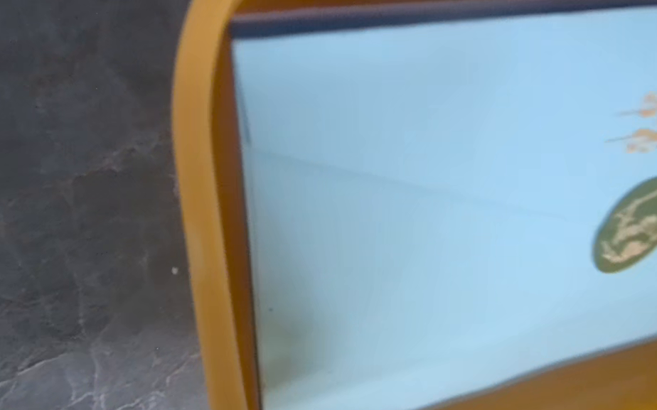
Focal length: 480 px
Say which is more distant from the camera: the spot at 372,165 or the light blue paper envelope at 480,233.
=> the light blue paper envelope at 480,233
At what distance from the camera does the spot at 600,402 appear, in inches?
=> 7.0 inches
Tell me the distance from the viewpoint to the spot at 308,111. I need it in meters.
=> 0.091 meters
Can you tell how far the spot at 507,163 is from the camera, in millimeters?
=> 114 millimeters
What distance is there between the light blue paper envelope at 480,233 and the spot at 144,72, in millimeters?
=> 99 millimeters
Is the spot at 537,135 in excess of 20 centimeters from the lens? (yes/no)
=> no
